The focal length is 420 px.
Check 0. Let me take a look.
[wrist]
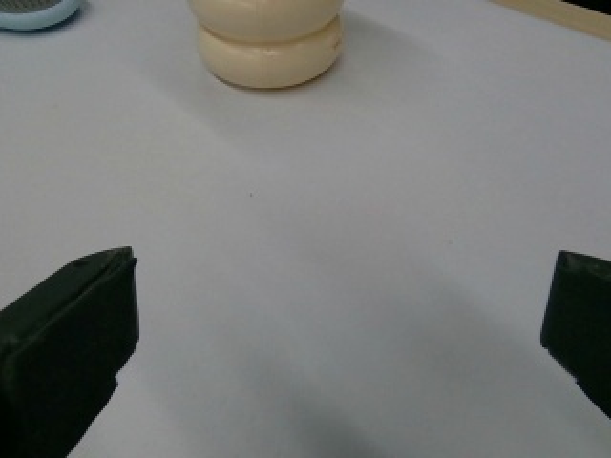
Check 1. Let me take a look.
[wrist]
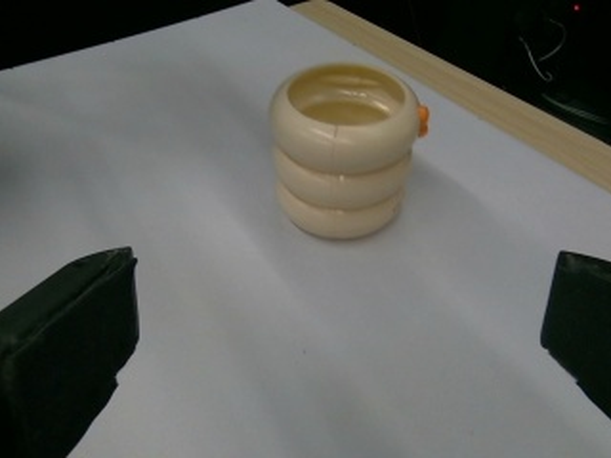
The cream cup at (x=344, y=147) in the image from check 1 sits 25.1 cm from the camera.
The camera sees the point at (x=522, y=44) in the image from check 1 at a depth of 138.7 cm.
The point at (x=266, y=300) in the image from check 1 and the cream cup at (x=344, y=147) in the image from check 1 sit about 11.6 cm from each other.
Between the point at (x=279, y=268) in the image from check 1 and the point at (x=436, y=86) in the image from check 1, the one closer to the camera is the point at (x=279, y=268) in the image from check 1.
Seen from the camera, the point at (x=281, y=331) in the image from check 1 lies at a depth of 27.1 cm.
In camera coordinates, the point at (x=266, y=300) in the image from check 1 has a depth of 28.6 cm.
